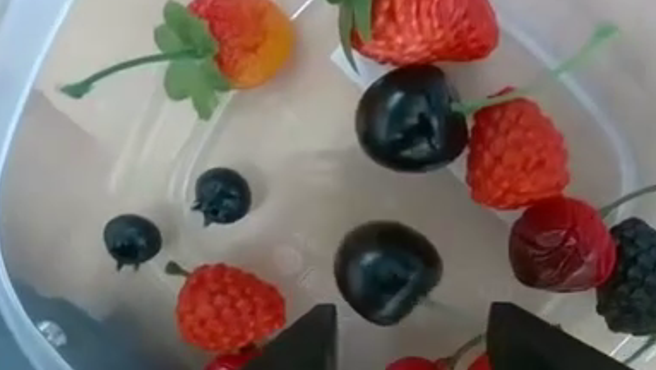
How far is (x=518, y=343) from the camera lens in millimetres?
86

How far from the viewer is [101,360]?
0.15 m

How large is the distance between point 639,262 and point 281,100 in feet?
0.33

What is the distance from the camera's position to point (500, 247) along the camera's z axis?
0.497ft

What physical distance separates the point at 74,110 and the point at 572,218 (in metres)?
0.14

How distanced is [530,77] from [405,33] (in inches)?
1.79

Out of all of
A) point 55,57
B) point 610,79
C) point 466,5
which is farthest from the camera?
point 55,57

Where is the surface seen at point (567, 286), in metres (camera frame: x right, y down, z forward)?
(0.057, 0.024, 0.127)

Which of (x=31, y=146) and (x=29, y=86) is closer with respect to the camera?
(x=29, y=86)

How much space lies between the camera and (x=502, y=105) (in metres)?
0.13

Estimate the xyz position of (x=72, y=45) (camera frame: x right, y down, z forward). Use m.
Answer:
(-0.073, -0.040, 0.165)

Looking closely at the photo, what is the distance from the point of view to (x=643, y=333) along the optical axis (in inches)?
5.04

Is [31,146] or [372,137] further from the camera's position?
[31,146]

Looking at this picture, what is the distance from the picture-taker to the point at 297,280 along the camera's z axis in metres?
0.16

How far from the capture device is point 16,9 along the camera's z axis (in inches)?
4.66

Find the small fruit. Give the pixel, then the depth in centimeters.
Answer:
[386, 268], 13.4 centimeters

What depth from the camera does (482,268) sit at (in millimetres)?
153
